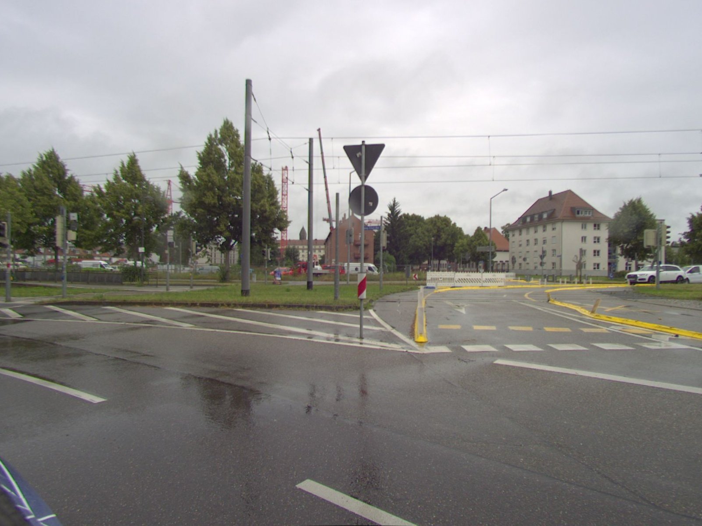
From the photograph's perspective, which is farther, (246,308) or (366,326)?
(246,308)

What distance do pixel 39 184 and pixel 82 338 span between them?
43.8 m

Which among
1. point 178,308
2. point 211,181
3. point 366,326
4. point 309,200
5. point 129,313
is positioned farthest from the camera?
point 211,181

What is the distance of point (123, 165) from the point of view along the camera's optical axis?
43.6m

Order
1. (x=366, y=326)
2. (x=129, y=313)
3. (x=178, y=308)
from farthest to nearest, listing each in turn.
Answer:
(x=178, y=308)
(x=129, y=313)
(x=366, y=326)

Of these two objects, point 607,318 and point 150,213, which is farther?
point 150,213

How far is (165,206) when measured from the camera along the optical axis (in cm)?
4448

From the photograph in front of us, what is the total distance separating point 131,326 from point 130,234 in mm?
39388

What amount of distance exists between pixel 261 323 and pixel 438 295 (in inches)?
487

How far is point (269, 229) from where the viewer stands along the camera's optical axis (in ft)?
136

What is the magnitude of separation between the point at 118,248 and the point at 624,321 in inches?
1837

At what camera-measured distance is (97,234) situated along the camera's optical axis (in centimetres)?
4379

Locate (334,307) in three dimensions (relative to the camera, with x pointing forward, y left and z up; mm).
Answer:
(13009, 485, -1277)

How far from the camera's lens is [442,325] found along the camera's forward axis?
958cm

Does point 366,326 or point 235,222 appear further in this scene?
point 235,222

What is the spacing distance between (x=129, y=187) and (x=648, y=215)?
219 ft

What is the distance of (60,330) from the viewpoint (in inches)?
385

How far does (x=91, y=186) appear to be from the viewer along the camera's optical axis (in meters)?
42.1

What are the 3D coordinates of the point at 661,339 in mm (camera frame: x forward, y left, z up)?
(7526, -5397, -1293)

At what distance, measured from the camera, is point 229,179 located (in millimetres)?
38968

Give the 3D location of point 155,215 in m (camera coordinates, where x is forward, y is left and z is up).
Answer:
(44.06, 19.46, 4.57)

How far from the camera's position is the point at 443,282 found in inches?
1145

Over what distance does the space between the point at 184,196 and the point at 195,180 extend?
705cm
